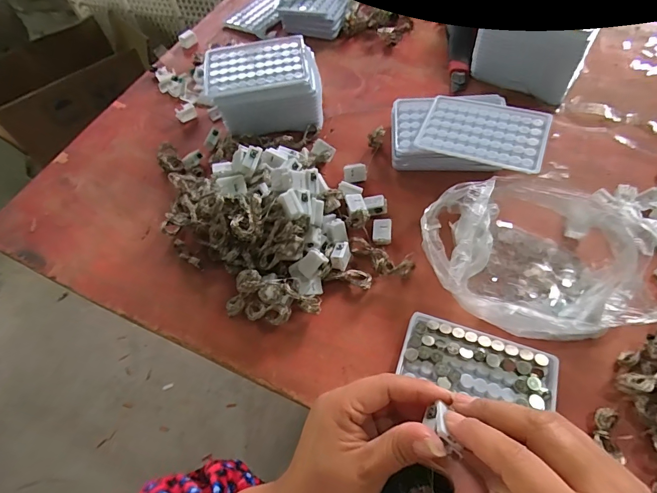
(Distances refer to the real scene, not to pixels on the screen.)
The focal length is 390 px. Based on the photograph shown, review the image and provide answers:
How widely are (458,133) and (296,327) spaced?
0.272m

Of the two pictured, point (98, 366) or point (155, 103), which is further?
point (98, 366)

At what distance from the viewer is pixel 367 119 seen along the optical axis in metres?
0.535

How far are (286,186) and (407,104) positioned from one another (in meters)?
0.206

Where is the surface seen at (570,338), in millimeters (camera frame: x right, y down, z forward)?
(224, 85, 362)

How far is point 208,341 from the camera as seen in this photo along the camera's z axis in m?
0.385

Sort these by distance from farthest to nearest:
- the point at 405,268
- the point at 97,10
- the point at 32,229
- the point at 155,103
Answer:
the point at 97,10, the point at 155,103, the point at 32,229, the point at 405,268

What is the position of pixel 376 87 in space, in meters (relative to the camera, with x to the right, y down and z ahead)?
(0.070, -0.232, 0.571)

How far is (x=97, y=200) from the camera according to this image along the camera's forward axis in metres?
0.489

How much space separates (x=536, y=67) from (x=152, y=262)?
20.74 inches

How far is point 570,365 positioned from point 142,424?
0.825 meters

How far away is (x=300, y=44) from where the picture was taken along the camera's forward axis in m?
0.505

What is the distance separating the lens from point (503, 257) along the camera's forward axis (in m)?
0.410

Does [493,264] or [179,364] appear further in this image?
[179,364]

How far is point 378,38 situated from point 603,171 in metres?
0.383

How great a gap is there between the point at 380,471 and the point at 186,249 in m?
0.294

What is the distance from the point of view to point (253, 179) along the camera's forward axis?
39.2 cm

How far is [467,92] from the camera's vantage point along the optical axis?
1.780ft

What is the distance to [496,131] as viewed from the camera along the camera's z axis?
0.429 meters

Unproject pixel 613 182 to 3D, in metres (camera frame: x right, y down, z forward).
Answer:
(0.325, -0.073, 0.448)

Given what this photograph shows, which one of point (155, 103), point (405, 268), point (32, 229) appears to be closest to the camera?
point (405, 268)

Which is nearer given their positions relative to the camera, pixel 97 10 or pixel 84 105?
pixel 84 105

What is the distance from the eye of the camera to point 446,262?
364 mm
